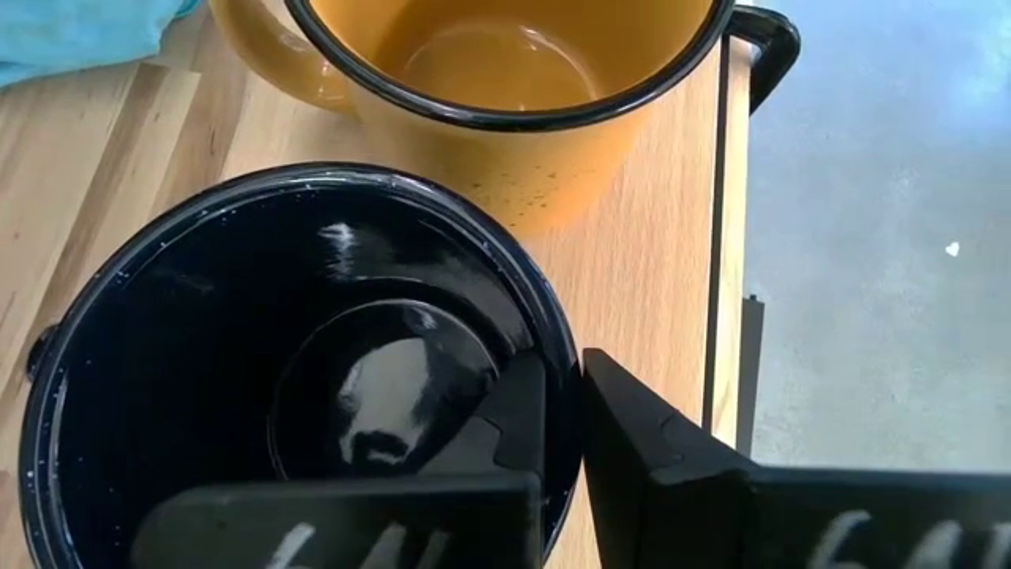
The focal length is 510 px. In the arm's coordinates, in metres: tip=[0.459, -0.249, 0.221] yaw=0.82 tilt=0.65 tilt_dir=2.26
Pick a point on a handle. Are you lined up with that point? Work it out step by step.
Handle: at (760, 24)
Where the gripper would land if lowered straight down: (495, 415)
Offset right in the picture ≈ 0.189 m
Offset up in the picture ≈ 0.282 m
Picture right, in the arm's axes = (cos(yaw), sin(yaw)) = (cos(0.82), sin(0.82)) = (0.682, 0.731)
Picture up, in the arm's axes = (-sin(yaw), cos(yaw)) = (-0.731, 0.682)
Move = offset right × picture right + offset up × picture up = 0.189 × (0.682, 0.731) + 0.282 × (-0.731, 0.682) = (-0.077, 0.330) m
New position = tip + move = (0.459, -0.249) + (-0.077, 0.330) = (0.382, 0.081) m
Length of the move = √((-0.077)² + 0.330²) = 0.339 m
Lined up (within 0.02 m)? 0.339 ≥ 0.02, so no
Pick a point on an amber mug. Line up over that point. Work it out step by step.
Amber mug: at (496, 89)
Where the gripper would land if lowered straight down: (495, 415)
Offset right in the picture ≈ -0.012 m
Offset up in the picture ≈ 0.119 m
Picture right, in the arm's axes = (cos(yaw), sin(yaw)) = (cos(0.82), sin(0.82)) = (0.682, 0.731)
Picture up, in the arm's axes = (-sin(yaw), cos(yaw)) = (-0.731, 0.682)
Move = offset right × picture right + offset up × picture up = -0.012 × (0.682, 0.731) + 0.119 × (-0.731, 0.682) = (-0.095, 0.072) m
New position = tip + move = (0.459, -0.249) + (-0.095, 0.072) = (0.364, -0.177) m
Length of the move = √((-0.095)² + 0.072²) = 0.119 m
Lined up before moving (within 0.02 m)? 0.119 ≥ 0.02, so no
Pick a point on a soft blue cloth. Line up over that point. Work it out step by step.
Soft blue cloth: at (60, 33)
Where the gripper would land if lowered straight down: (495, 415)
Offset right in the picture ≈ -0.293 m
Offset up in the picture ≈ 0.239 m
Picture right, in the arm's axes = (cos(yaw), sin(yaw)) = (cos(0.82), sin(0.82)) = (0.682, 0.731)
Picture up, in the arm's axes = (-sin(yaw), cos(yaw)) = (-0.731, 0.682)
Move = offset right × picture right + offset up × picture up = -0.293 × (0.682, 0.731) + 0.239 × (-0.731, 0.682) = (-0.375, -0.051) m
New position = tip + move = (0.459, -0.249) + (-0.375, -0.051) = (0.084, -0.300) m
Length of the move = √((-0.375)² + (-0.051)²) = 0.378 m
Lined up before moving (within 0.02 m)? 0.378 ≥ 0.02, so no
